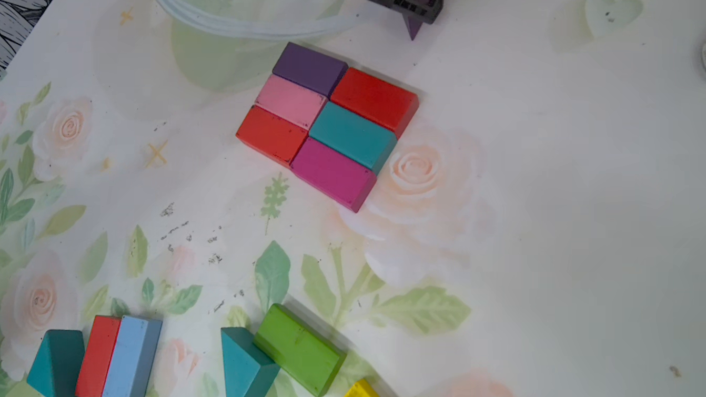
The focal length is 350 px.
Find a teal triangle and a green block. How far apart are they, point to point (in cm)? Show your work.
Teal triangle: pixel (249, 367), depth ≈ 22.4 cm
Green block: pixel (298, 349), depth ≈ 23.3 cm
Difference across the image ≈ 3.1 cm
Depth difference = 23.3 − 22.4 = 0.9 cm
Distance = √(difference across the image² + depth difference²) = √(3.1² + 0.9²) = 3.2 cm
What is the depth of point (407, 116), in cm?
25.4
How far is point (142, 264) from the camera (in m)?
0.309
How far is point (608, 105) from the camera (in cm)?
22.1
